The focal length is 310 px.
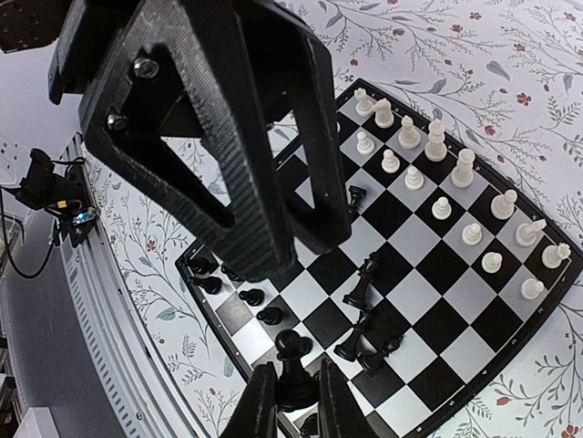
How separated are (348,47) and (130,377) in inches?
19.41

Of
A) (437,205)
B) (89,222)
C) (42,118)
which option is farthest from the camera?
(42,118)

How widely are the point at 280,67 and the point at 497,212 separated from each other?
19.7 centimetres

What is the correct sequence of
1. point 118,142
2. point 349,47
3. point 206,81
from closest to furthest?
point 206,81, point 118,142, point 349,47

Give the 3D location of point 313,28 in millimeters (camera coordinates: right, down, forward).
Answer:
(29, -262, 381)

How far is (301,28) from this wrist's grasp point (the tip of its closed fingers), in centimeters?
12.1

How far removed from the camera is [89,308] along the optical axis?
0.385 meters

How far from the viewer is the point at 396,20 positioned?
13.04 inches

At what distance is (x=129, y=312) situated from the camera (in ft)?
1.145

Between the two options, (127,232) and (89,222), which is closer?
(127,232)

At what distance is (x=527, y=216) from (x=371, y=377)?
0.177 m

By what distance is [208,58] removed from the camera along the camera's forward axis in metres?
0.061

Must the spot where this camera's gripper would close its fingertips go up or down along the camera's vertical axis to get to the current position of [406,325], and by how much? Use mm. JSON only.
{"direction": "down", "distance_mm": 29}

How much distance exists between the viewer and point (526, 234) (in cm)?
18.0

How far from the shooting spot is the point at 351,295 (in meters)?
0.224

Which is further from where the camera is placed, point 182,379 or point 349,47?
point 349,47

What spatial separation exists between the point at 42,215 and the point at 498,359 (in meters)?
0.826

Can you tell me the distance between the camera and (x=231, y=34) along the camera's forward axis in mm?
65

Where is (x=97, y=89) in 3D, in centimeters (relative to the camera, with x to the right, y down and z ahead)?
(-6.1, -3.9, 7.8)

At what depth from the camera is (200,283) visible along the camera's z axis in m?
0.278

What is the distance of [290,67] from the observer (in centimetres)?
10.4

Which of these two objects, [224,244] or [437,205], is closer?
[224,244]

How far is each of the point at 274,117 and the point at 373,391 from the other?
0.675 feet

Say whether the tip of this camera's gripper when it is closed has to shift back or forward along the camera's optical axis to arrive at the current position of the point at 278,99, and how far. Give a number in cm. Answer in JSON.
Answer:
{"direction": "forward", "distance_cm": 1.9}

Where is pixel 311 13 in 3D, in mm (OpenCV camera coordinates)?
(27, -303, 395)

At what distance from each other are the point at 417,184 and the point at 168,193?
0.210 meters

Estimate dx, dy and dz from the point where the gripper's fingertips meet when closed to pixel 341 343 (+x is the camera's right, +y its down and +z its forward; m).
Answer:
(0.036, 0.047, 0.136)
